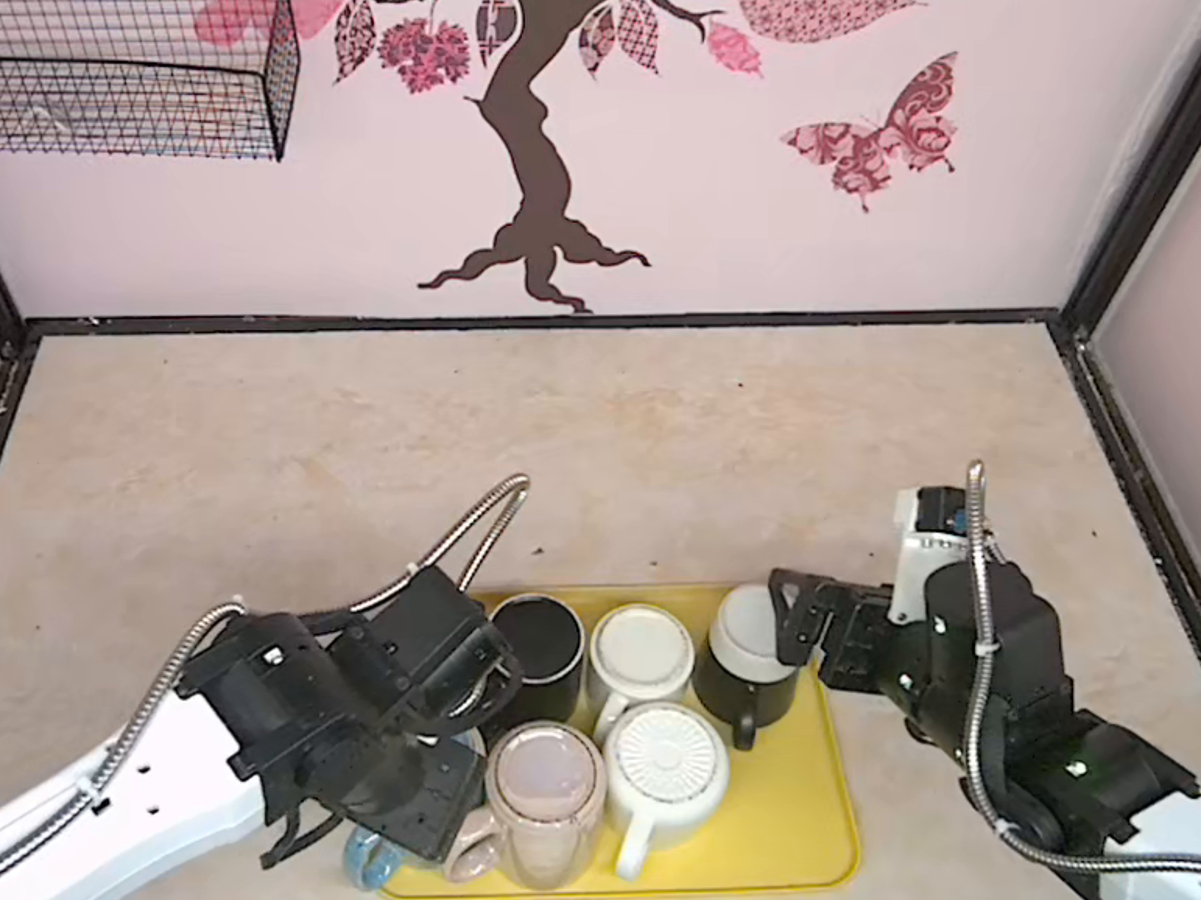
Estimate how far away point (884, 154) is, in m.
1.152
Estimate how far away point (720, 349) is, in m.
1.234
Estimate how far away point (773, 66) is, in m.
1.063
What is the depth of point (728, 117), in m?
1.106
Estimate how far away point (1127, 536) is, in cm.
106.8
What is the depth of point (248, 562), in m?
1.055
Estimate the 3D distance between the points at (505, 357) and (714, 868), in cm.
56.5
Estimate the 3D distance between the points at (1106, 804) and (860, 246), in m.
0.762
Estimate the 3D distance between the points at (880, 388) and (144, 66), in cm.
78.6
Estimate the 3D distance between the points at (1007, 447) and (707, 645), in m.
0.442
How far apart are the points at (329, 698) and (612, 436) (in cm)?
66.2
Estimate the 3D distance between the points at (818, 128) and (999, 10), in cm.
18.9
